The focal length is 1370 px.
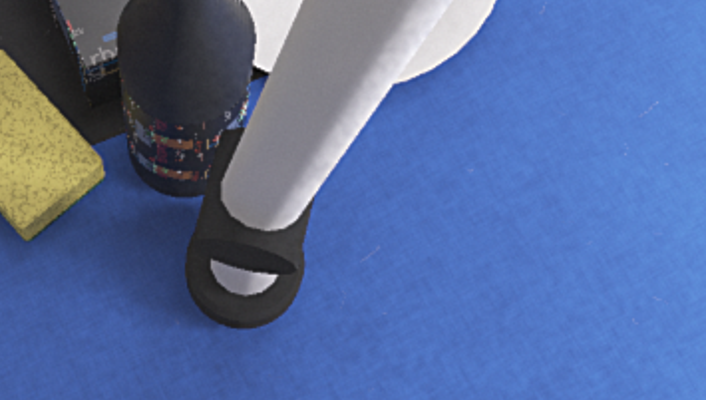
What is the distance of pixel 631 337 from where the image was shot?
91.3 centimetres

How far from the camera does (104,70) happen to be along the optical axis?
85.4 cm

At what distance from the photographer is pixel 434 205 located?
3.020ft

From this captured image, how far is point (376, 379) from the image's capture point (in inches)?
34.83
